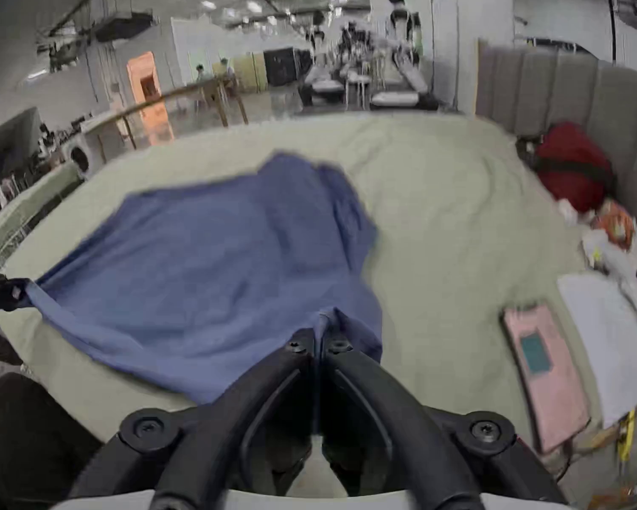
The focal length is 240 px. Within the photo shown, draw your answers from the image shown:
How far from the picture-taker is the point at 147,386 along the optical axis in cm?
17.9

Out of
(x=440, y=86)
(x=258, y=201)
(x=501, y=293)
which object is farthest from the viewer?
(x=440, y=86)

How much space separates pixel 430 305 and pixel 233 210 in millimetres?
328

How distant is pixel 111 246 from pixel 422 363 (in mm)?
538

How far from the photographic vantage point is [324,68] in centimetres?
290.6

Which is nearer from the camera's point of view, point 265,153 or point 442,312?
point 442,312

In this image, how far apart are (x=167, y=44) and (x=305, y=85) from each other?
196.45 inches

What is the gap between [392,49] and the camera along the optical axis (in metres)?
1.624

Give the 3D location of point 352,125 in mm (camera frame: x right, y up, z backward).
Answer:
(116, 440, -741)

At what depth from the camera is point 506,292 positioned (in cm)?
23.1

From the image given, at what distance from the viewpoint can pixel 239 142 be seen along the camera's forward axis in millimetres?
748

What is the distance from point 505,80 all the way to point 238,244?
993 mm

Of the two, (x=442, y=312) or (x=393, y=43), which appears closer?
(x=442, y=312)

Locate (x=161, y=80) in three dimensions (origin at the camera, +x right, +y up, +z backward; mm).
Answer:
(-4495, 4793, -4603)

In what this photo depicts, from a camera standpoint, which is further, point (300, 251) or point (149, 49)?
point (149, 49)

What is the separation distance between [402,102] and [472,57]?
124.6 cm

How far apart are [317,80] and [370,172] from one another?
359.0 cm

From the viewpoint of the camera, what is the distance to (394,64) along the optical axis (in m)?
1.793

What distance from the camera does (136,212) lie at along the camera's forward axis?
0.437 metres

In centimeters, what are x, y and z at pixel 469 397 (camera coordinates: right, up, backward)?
(13.4, -13.2, -16.6)

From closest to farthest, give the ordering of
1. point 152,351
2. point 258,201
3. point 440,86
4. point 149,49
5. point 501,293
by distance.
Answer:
point 152,351, point 501,293, point 258,201, point 440,86, point 149,49

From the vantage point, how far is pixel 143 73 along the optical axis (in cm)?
438.7

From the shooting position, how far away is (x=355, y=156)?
20.91 inches
